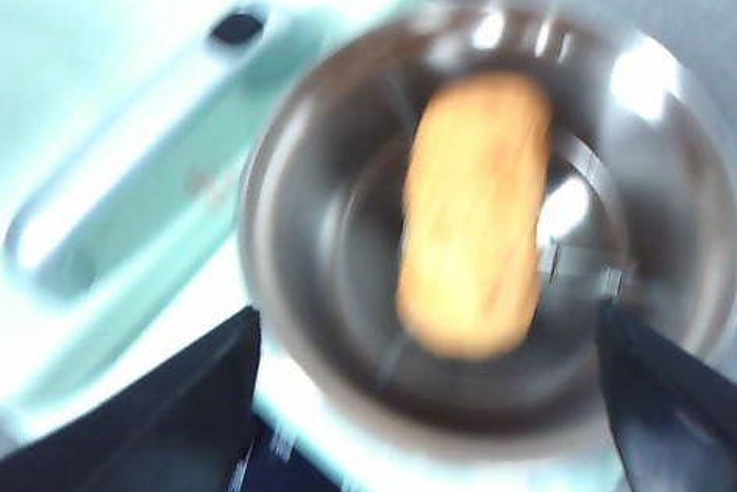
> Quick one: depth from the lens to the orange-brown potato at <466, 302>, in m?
The camera is 0.220 metres from the orange-brown potato at <466, 302>.
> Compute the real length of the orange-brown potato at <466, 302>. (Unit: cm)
It's about 9.6 centimetres long.
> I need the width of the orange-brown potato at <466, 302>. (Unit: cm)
Maybe 4.3 centimetres.
